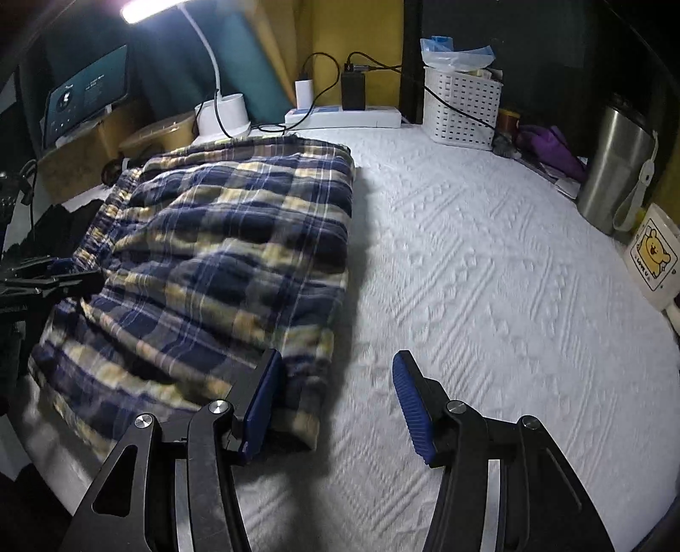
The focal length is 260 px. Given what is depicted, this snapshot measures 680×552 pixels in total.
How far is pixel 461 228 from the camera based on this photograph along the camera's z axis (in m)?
0.189

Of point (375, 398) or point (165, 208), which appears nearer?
point (375, 398)

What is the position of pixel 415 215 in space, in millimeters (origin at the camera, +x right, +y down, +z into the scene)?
(64, -60, 201)

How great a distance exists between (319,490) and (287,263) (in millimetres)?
116

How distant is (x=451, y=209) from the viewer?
0.675ft

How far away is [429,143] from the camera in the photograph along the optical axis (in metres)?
0.311

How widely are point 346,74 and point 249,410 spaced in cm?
44.1

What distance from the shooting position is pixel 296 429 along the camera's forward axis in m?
0.093

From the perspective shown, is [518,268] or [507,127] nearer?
[518,268]

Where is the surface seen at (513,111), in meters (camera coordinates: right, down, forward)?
(0.308, -0.311, 0.297)

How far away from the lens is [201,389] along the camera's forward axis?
0.332 feet

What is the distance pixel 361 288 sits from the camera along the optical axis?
157mm

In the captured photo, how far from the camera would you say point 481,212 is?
20.3 cm

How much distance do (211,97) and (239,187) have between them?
371mm

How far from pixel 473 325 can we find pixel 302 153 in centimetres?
19.7

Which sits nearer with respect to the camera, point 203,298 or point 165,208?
point 203,298

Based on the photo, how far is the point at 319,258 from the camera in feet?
0.485

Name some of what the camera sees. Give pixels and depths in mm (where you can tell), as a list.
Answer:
- bear mug (650,259)
- plaid bundle mid-bench (233,262): 135 mm
